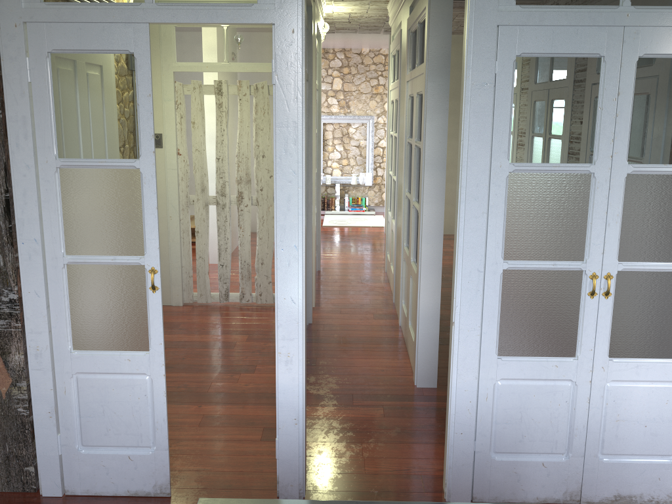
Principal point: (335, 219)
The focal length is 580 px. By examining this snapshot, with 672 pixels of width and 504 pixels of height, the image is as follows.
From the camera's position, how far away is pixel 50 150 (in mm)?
2500

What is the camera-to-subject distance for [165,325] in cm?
506

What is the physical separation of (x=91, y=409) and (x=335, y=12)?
5329mm

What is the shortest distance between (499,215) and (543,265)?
12.0 inches

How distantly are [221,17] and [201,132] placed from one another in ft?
9.95

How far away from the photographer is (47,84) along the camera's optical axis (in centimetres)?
245

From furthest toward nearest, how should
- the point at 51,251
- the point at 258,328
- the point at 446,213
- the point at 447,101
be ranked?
the point at 446,213
the point at 258,328
the point at 447,101
the point at 51,251

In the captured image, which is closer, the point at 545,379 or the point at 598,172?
the point at 598,172

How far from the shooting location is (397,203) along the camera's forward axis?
18.1ft

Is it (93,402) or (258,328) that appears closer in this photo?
(93,402)

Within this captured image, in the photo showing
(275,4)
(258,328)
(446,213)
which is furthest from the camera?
(446,213)

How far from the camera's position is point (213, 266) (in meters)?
7.03

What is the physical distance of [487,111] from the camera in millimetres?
2434

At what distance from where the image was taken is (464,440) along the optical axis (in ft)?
8.86

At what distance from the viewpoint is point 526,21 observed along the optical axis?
2.37m

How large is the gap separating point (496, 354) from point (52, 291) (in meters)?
2.02

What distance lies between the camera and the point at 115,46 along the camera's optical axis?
7.94 feet

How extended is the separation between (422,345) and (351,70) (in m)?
7.60

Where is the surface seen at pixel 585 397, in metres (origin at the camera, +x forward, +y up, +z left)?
(2.66, -0.82, -1.14)

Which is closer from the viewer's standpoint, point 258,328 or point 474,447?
point 474,447

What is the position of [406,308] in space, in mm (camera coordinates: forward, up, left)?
(4738, -728, -575)

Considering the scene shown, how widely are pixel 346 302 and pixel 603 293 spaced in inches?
132

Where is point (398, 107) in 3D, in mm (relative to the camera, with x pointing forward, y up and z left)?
(5390, 1041, -581)
